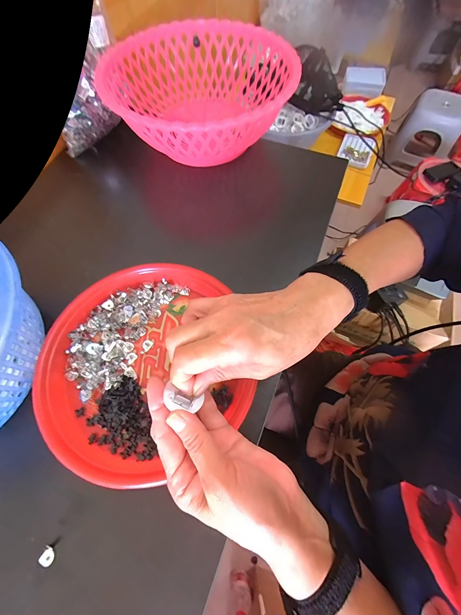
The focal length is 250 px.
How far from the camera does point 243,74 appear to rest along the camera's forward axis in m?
0.482

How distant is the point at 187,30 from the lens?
0.454 meters

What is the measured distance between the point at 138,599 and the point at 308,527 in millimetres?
187

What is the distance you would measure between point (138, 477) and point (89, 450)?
6.4 centimetres

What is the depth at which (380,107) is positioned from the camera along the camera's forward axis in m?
0.945

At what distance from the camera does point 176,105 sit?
502 mm

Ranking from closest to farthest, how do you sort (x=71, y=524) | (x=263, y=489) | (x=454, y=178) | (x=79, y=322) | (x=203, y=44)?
(x=263, y=489) < (x=71, y=524) < (x=79, y=322) < (x=203, y=44) < (x=454, y=178)

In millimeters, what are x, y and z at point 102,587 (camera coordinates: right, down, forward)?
(-118, 259, 233)

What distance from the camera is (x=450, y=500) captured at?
18.3cm

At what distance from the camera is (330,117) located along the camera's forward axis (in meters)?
0.730

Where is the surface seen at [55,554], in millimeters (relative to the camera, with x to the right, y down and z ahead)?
(-164, 232, 236)

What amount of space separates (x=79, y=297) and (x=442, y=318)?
30.58 inches

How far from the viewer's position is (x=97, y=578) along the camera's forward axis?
9.18 inches

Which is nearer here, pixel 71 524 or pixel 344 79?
pixel 71 524

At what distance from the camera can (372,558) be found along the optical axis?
221 mm

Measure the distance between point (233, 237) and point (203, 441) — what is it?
40.9 cm

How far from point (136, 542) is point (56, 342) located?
22.9cm

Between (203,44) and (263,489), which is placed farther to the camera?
(203,44)

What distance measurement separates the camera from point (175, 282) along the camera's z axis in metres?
0.344

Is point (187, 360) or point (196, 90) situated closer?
point (187, 360)

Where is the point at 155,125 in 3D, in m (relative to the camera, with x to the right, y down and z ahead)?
(-0.100, -0.242, 0.334)

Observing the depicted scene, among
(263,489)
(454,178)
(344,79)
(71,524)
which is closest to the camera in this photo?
(263,489)

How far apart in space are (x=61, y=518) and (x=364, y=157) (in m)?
1.069
